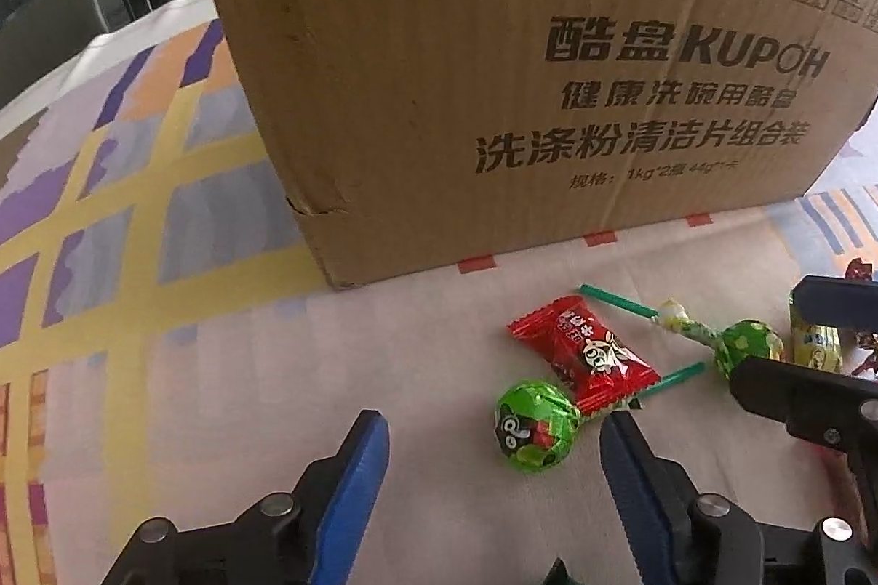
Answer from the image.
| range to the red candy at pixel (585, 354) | 131mm |
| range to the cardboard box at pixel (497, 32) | 81mm |
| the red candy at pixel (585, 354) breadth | 22mm |
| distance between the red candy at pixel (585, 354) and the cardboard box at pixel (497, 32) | 91mm |
